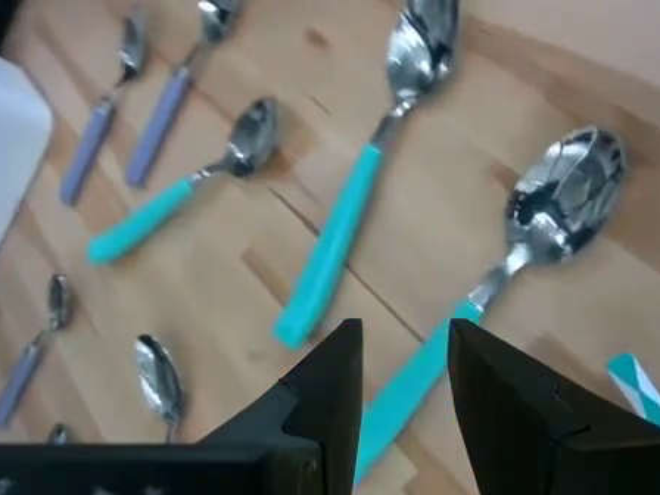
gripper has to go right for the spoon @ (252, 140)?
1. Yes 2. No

2

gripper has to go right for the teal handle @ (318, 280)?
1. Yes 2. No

2

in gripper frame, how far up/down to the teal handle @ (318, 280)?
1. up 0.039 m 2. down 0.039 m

2

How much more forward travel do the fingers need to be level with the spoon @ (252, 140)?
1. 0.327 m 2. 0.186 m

2

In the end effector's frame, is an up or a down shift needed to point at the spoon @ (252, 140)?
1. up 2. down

1

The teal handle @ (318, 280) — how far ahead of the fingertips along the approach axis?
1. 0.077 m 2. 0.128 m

2

